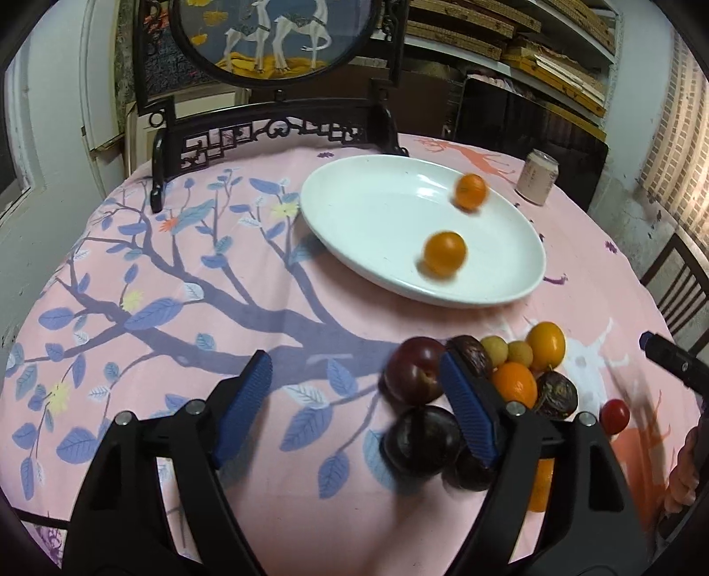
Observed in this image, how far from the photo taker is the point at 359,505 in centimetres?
10.7

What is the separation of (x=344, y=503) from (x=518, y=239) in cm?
29.8

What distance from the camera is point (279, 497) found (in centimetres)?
10.5

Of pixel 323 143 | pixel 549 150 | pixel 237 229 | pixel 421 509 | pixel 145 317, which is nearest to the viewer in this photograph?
pixel 421 509

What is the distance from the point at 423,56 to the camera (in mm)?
860

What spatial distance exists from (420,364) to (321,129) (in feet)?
1.294

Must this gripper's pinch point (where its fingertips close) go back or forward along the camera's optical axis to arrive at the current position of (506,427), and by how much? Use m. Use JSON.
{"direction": "back", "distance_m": 0.066}

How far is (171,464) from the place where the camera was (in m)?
0.103

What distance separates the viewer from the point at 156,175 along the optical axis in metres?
0.262

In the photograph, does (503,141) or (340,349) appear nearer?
(340,349)

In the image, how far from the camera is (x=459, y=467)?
0.110 m

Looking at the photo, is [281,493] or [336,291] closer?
[281,493]

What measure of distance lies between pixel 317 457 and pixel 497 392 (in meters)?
0.101

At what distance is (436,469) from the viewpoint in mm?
111

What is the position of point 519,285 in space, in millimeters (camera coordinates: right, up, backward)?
(145, -4, -209)

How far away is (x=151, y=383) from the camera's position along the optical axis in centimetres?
13.4

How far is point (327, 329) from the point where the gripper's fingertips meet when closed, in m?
0.054

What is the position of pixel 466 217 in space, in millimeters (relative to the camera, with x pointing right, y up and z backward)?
(136, 77, -306)

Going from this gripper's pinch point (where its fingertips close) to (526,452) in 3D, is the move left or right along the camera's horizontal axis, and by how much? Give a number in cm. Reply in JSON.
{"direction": "right", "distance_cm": 4.6}

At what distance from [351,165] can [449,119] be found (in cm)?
95.6

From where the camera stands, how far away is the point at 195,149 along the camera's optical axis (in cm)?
30.9

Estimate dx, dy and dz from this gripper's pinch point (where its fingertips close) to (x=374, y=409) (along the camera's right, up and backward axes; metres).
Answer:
(0.012, -0.041, -0.018)

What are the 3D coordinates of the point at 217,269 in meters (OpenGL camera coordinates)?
(-0.117, 0.010, -0.211)

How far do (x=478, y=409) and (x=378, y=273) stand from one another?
111mm

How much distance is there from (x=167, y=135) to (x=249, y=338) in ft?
1.023

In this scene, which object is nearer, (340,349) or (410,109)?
(340,349)

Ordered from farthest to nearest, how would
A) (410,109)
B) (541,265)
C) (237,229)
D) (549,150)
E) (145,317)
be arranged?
1. (549,150)
2. (410,109)
3. (237,229)
4. (541,265)
5. (145,317)
